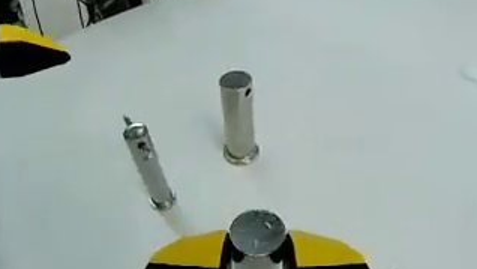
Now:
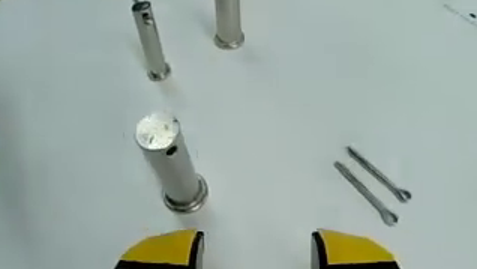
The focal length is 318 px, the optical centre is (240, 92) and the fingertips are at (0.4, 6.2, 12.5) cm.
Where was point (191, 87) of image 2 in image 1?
[204, 218]
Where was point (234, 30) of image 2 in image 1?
[247, 143]
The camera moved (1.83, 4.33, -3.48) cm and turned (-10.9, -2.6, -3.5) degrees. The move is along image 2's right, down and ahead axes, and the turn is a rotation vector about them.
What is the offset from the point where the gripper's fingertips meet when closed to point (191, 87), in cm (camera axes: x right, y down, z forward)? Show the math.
Same point in image 1: (204, 218)
Lens distortion: too large to triangulate
Depth ~ 23.2 cm
Right of the camera = (x - centre x) * depth / focal length = (191 - 240) * 23.2 / 318 = -3.6 cm
Down from the camera = (y - centre y) * depth / focal length = (87 - 92) * 23.2 / 318 = -0.4 cm
From the fingertips = (right, down, depth) - fingertips = (-3.6, -0.4, 23.2) - (0.4, 6.2, 12.5) = (-4.0, -6.6, 10.7) cm
If I closed now, would that point be between the fingertips? no
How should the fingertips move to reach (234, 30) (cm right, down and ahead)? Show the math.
Same point in image 1: (247, 143)
Lens distortion: small
Without the rotation = (247, 143) rotated by (10.9, 2.6, 3.5) degrees = (260, 83)
Shift in y = 83 - 30 = 53 px
Pixels from centre = 83 - 92 = -9 px
Depth = (focal length * move down - pixels from centre * move ahead) / shift = (318 * 4.33 - (-9) * (-3.48)) / 53 = (1376.94 - 31.32) / 53 = 1345.62 / 53 = 25.4 cm
Right of the camera = (x - centre x) * depth / focal length = (234 - 240) * 25.4 / 318 = -0.5 cm
Down from the camera = (y - centre y) * depth / focal length = (30 - 92) * 25.4 / 318 = -5.0 cm
From the fingertips = (right, down, depth) - fingertips = (-0.5, -5.0, 25.4) - (0.4, 6.2, 12.5) = (-0.9, -11.2, 12.9) cm
If I closed now, would that point be between the fingertips? no
